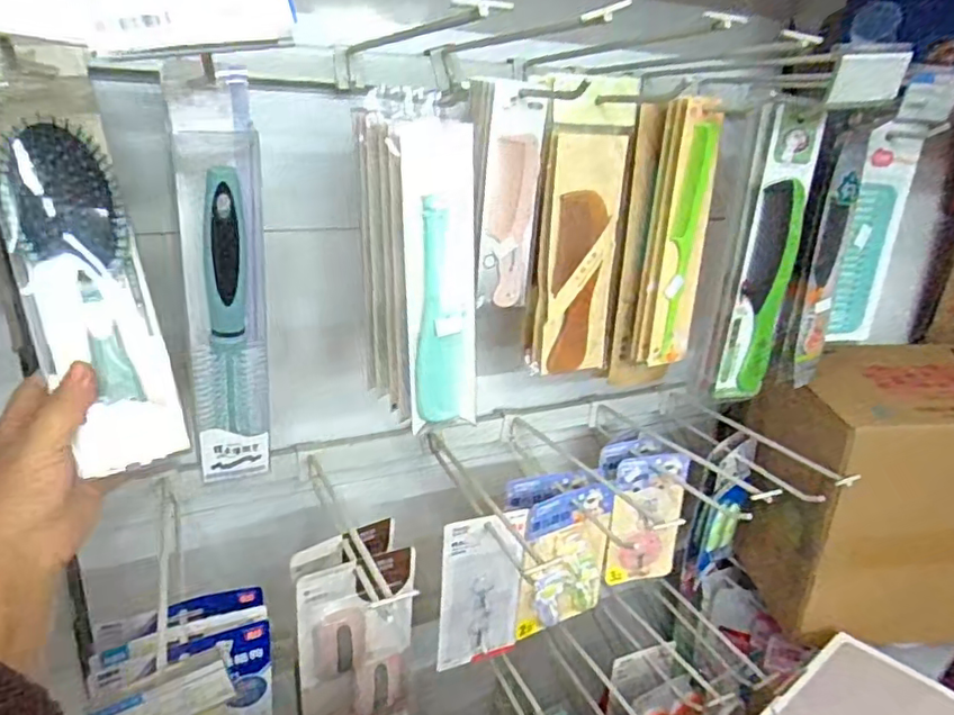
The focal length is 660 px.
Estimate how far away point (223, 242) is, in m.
0.406
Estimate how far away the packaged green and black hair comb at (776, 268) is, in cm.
61.3
